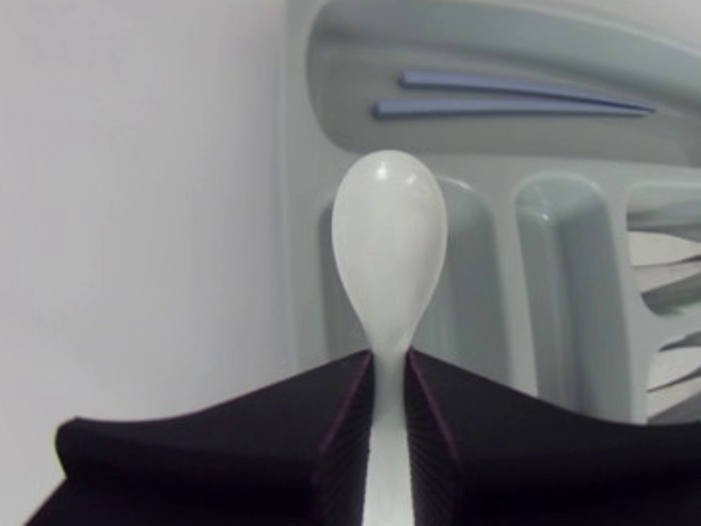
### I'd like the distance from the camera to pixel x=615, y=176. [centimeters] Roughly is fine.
About 15 centimeters

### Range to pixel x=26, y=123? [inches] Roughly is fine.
About 6 inches

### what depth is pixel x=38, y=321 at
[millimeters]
About 143 millimeters

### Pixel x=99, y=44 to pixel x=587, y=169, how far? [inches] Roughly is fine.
About 9 inches

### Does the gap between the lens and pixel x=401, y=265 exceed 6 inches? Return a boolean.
False

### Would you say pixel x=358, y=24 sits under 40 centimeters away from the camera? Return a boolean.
True

